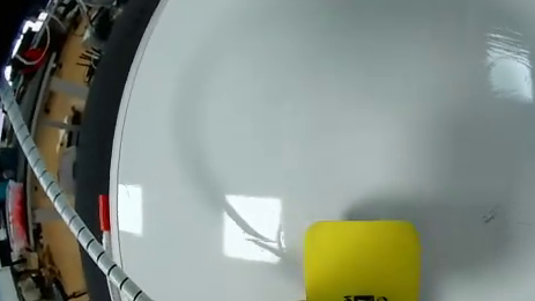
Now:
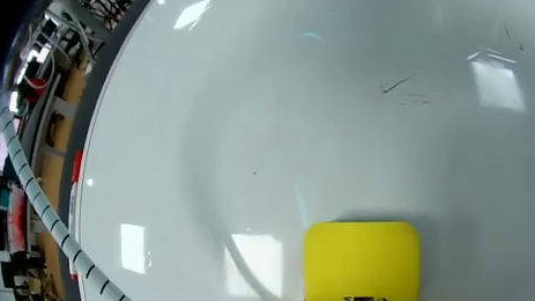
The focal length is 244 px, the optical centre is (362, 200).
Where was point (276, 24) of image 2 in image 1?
[383, 107]
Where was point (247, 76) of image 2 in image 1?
[358, 184]
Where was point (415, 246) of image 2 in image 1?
moved
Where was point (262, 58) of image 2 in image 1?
[373, 161]
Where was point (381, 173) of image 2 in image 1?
[469, 289]
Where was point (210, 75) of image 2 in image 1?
[305, 165]
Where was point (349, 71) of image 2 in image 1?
[460, 198]
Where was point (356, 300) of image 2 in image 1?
moved
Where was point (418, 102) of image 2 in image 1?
[504, 233]
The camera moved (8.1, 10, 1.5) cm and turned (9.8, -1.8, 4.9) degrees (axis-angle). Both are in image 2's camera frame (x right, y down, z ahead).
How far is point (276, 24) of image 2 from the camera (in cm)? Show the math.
In image 1: (383, 107)
Lens distortion: too large to triangulate
Estimated depth ≈ 14.4 cm
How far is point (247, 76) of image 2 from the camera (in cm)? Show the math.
In image 1: (358, 184)
Lens distortion: too large to triangulate
Estimated depth ≈ 13.8 cm
